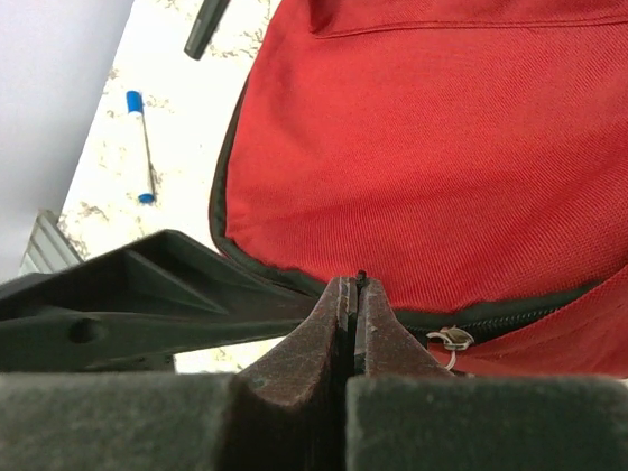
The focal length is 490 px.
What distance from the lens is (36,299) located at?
0.161 metres

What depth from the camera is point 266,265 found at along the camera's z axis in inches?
10.09

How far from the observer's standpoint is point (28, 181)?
727 mm

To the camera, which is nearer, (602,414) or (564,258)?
(602,414)

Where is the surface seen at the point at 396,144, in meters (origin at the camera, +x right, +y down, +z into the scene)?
(0.044, -0.048, 0.252)

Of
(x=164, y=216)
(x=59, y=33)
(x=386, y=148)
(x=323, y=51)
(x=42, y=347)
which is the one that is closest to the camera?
(x=42, y=347)

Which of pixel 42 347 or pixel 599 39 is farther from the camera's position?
pixel 599 39

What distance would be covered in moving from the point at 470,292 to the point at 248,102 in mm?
191

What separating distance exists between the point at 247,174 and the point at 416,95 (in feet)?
0.352

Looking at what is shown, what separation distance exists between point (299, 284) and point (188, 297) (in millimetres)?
64

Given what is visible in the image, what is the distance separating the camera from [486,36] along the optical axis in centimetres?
23.6

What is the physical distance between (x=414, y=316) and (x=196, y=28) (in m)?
0.427

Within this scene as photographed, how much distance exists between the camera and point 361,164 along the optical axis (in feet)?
0.848

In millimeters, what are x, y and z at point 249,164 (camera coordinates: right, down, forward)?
(-37, -42, 293)

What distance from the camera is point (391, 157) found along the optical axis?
25.0 centimetres

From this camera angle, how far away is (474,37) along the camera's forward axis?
23.9 centimetres

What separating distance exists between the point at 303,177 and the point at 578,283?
0.152m

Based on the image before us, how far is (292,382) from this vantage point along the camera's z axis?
0.073m

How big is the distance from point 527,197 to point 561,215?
0.017 metres

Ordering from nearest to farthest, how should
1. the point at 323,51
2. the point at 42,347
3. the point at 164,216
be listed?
the point at 42,347 → the point at 323,51 → the point at 164,216

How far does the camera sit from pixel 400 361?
81mm

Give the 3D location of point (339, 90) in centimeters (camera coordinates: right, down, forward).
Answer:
(1.6, -8.5, 28.5)

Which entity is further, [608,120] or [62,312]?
[608,120]
